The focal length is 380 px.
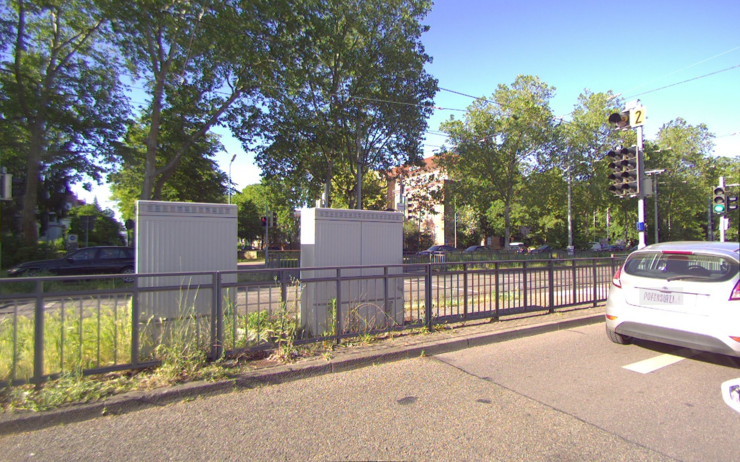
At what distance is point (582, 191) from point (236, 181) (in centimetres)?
3683

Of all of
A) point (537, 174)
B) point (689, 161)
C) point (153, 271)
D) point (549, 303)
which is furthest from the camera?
point (689, 161)

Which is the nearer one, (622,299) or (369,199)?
(622,299)

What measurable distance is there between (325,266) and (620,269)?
383 cm

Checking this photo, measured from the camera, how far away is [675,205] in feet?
193

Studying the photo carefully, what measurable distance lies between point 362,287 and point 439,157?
112ft

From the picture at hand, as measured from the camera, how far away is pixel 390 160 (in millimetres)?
32754

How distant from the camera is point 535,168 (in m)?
41.2

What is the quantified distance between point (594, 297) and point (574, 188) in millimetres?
38827

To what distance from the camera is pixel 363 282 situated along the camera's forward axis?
195 inches

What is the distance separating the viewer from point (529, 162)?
4158 centimetres

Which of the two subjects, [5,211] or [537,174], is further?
[537,174]

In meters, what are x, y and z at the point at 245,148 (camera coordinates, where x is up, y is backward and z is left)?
(4.69, -21.64, 7.28)

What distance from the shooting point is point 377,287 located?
17.6 ft

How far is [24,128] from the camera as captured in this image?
75.9 ft

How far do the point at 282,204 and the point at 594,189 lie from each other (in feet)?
158

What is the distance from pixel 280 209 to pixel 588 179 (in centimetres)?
4936

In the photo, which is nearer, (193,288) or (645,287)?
(193,288)

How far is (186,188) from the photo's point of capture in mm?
38451

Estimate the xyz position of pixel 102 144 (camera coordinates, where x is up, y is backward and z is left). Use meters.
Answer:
(5.13, -22.56, 16.05)

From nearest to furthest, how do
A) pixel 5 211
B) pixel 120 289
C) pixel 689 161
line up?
pixel 120 289
pixel 5 211
pixel 689 161

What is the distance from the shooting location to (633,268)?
4.82 m

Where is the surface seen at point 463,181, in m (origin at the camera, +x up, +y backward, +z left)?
(4.88, -36.92, -8.77)
